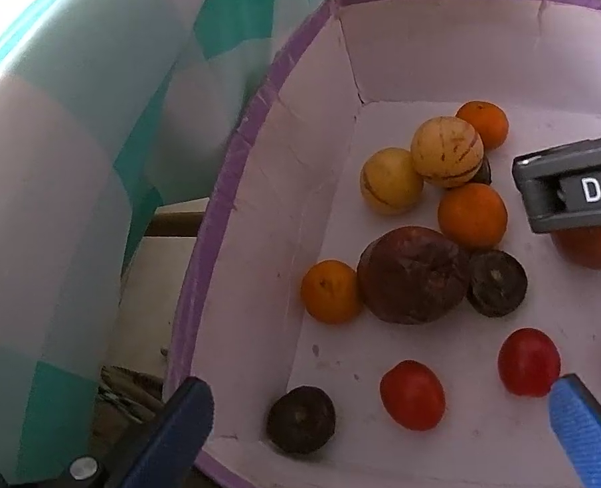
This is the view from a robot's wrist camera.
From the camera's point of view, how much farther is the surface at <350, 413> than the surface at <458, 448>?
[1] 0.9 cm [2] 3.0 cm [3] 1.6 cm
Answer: [2]
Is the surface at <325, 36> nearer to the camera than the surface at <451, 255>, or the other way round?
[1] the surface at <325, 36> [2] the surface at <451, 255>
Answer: [2]
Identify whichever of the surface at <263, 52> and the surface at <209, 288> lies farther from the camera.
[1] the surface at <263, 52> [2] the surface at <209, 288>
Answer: [1]
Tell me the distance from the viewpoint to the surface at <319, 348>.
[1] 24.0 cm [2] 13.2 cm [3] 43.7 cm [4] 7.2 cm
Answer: [1]
